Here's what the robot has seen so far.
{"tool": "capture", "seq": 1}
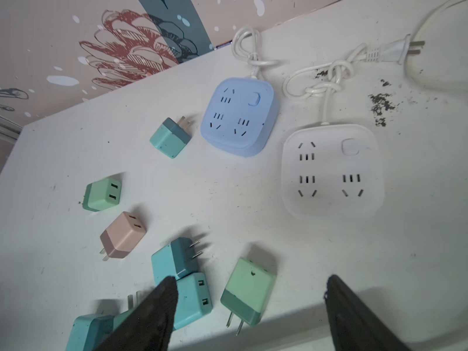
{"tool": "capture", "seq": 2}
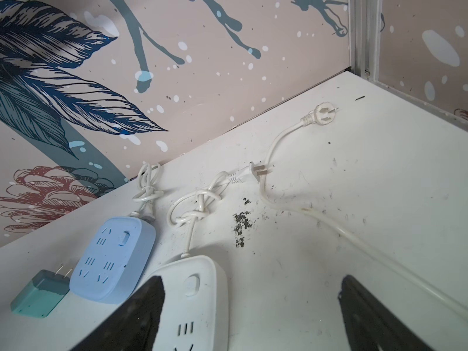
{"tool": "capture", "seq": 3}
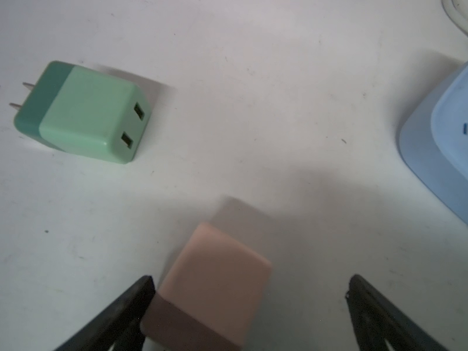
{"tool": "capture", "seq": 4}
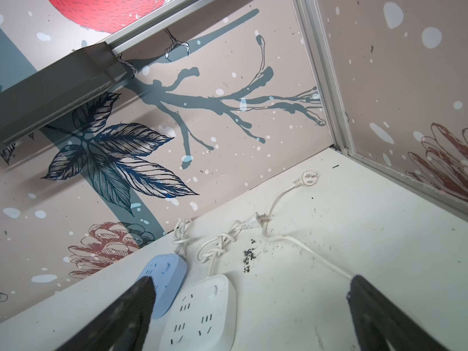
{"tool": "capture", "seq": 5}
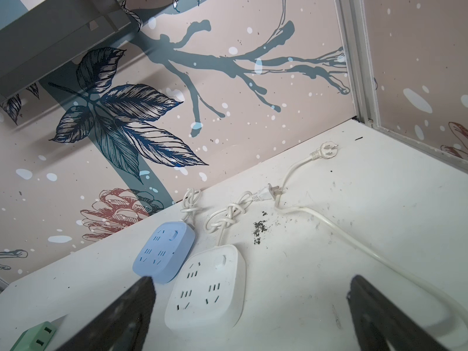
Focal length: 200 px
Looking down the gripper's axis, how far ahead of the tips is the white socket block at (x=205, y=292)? The axial distance from the jaws to the white socket block at (x=205, y=292) is 9.4 centimeters.
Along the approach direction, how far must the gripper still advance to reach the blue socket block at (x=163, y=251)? The remaining forward travel before the fingers are even with the blue socket block at (x=163, y=251) is 18.6 centimeters.
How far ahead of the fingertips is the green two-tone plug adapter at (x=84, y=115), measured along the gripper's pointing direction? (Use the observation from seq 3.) The approach-axis offset between the TCP and the green two-tone plug adapter at (x=84, y=115) is 3.8 centimeters.
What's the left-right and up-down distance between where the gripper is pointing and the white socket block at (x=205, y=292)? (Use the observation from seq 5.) The gripper is lined up with the white socket block at (x=205, y=292) once it moves 5.5 centimeters to the left and 14.5 centimeters down.
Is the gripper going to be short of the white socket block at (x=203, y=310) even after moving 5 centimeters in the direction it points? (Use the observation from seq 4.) yes
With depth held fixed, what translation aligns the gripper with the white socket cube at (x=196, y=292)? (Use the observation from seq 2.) In the wrist camera view, aligning the jaws with the white socket cube at (x=196, y=292) takes a move of 5.1 centimeters to the left and 9.2 centimeters down.
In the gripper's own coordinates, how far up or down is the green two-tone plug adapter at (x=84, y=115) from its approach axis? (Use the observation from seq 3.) Measured in the wrist cam image, the green two-tone plug adapter at (x=84, y=115)'s vertical distance from the end effector's aim line is 6.7 centimeters up.
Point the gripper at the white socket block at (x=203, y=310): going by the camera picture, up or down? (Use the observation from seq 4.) In the camera picture, the vertical way to aim at the white socket block at (x=203, y=310) is down.
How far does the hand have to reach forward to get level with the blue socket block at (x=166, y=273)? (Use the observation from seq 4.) Ignoring sideways offset, the blue socket block at (x=166, y=273) is ahead of the fingertips along the tool axis by 18.1 centimeters.
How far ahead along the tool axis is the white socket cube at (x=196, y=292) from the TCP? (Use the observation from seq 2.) Looking down the gripper's axis, the fingertips are behind the white socket cube at (x=196, y=292) by 5.9 centimeters.
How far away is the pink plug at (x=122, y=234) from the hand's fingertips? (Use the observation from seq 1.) The pink plug at (x=122, y=234) sits 24.2 centimeters from the gripper's fingertips.
